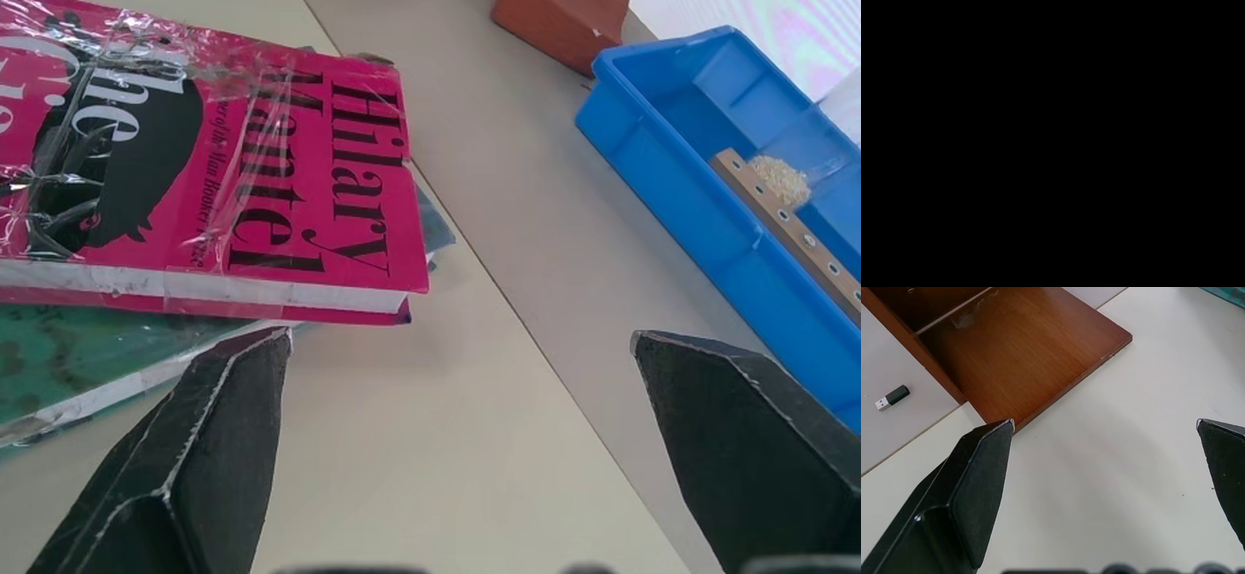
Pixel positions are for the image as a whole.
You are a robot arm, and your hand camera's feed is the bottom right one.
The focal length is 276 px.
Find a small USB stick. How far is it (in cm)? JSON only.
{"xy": [892, 396], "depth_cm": 28.1}
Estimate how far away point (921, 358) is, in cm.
20.5
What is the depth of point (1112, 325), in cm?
28.4
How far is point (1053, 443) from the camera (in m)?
0.239
